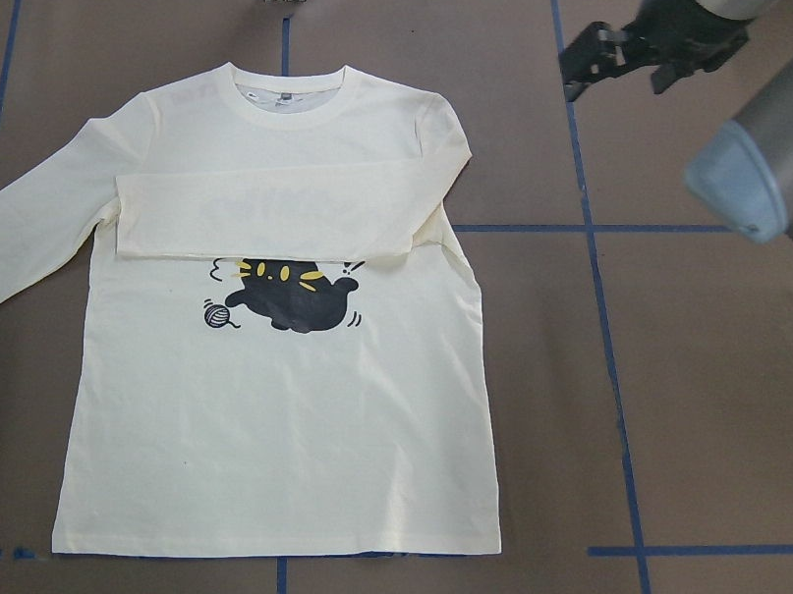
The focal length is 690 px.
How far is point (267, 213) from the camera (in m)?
0.901
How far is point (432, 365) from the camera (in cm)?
83.0
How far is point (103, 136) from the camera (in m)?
0.924
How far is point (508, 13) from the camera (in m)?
1.028
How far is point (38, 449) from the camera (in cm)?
79.3
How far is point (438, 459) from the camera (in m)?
0.792
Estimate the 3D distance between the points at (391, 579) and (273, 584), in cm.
12.9
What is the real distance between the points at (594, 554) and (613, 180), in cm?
48.8
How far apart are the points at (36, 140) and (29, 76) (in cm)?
11.2
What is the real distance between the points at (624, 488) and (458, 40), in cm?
66.0
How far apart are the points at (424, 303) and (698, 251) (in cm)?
37.0
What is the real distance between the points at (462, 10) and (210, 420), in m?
0.710
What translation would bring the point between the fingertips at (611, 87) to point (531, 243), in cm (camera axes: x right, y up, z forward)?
-0.9, -13.4, 21.3
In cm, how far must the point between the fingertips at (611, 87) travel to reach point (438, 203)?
25.7
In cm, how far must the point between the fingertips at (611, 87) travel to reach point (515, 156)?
25.9
